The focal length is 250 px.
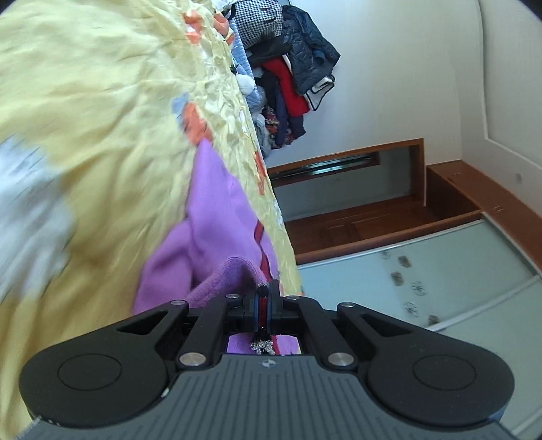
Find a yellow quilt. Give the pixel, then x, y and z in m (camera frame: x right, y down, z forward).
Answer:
[85,118], at (-0.110, -0.065, 0.112)

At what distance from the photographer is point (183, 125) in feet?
0.806

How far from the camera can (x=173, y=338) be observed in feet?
0.247

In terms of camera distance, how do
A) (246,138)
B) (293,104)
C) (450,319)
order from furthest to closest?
(293,104), (450,319), (246,138)

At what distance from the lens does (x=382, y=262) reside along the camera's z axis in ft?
5.277

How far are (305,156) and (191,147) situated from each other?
2395 mm

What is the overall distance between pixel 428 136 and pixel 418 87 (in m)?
0.590

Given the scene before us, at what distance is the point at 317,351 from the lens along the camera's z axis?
0.212 ft

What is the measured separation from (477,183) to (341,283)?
6.244ft

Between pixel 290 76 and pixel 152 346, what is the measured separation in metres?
1.983

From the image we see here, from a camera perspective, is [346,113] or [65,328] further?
[346,113]

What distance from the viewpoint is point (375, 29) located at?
1.711 meters

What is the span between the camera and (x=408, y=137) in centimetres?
235.7

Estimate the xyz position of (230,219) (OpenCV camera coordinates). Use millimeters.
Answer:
(-43, -9, 294)

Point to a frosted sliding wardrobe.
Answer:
(423, 271)

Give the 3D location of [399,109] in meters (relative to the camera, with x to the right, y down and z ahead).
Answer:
(1.384, -1.230, 2.181)

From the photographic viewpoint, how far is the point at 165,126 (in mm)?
208

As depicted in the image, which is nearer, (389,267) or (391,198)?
(389,267)

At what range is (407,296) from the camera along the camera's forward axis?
1305mm

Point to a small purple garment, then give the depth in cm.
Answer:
[217, 217], 25.6 cm
